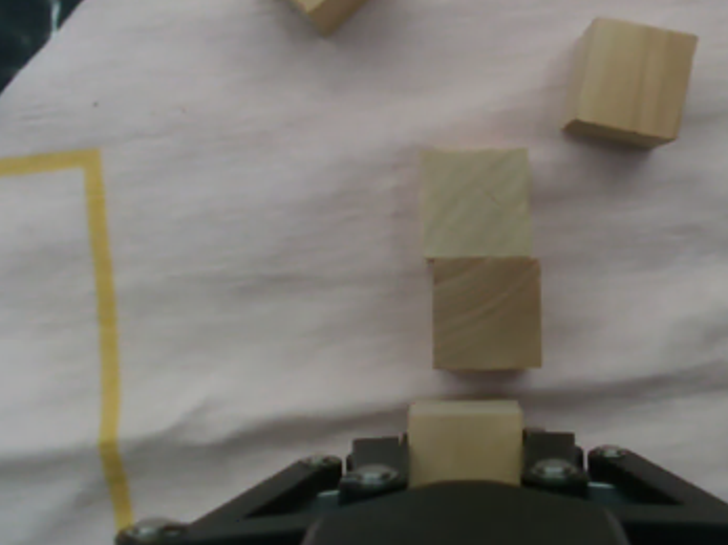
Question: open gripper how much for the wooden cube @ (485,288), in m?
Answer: 0.029 m

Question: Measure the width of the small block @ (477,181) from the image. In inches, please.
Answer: 1.1 in

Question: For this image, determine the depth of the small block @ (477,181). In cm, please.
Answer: 25.8 cm

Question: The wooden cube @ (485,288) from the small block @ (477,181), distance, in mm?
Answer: 29 mm

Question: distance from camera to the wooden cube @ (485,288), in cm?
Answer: 25.6 cm

